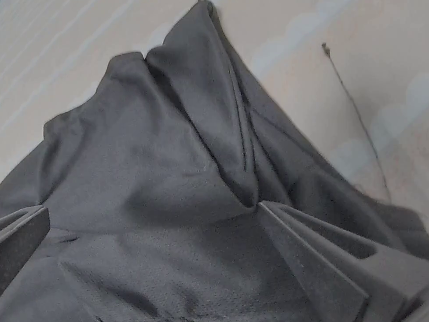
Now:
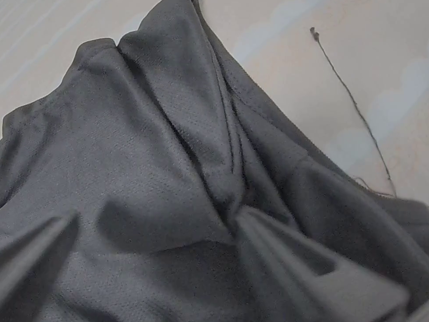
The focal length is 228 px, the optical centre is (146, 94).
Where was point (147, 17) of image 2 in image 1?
[171, 33]
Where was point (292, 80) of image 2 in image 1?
[303, 94]
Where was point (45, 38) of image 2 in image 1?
[74, 46]
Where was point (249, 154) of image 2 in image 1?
[260, 158]
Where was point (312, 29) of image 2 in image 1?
[324, 44]
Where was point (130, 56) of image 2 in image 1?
[156, 67]
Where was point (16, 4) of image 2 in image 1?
[42, 9]
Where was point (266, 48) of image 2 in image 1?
[281, 62]
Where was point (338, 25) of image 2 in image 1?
[348, 39]
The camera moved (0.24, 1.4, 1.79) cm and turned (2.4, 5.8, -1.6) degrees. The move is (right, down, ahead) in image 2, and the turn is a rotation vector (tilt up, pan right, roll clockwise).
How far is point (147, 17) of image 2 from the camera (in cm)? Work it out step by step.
In image 1: (171, 33)
Lens distortion: small
Corrected for the turn = (171, 33) rotated by (-2.4, -5.8, 1.6) degrees = (149, 44)
Parallax in y = 44 − 17 = 27 px
Pixels from centre = 44 − 94 = -50 px
Depth = (focal length × move down − pixels from centre × move ahead) / parallax = (228 × 1.4 − (-50) × 1.79) / 27 = (319.2 − (-89.5)) / 27 = 408.7 / 27 = 15.1 cm
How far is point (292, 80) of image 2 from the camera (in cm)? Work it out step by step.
In image 1: (303, 94)
Lens distortion: too large to triangulate
Estimated depth ≈ 10.5 cm
